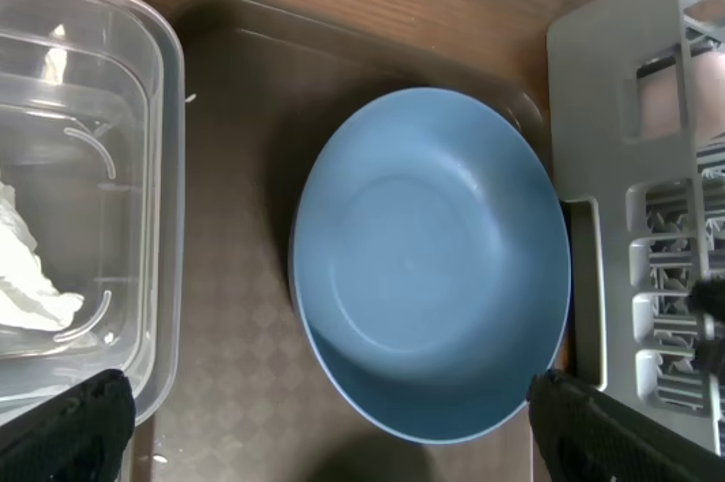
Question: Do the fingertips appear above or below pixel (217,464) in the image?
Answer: Above

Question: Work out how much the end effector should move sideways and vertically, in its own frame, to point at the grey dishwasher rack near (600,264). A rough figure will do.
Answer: 207 mm right, then 96 mm down

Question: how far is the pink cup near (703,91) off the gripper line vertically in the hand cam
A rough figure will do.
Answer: 29 mm up

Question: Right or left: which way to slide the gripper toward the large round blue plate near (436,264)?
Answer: Right

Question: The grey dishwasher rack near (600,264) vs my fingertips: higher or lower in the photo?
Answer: Higher

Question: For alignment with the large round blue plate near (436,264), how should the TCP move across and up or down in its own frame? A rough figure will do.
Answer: 72 mm right, then 78 mm down

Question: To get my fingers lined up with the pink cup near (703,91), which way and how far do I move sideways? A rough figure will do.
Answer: 260 mm right

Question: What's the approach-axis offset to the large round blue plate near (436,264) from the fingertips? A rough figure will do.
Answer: 194 mm

